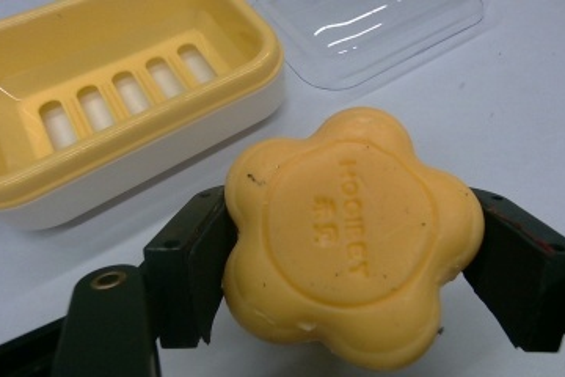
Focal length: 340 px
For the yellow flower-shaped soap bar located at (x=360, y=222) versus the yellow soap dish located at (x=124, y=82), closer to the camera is the yellow flower-shaped soap bar.
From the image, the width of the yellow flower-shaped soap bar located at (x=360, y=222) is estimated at 5.2 cm.
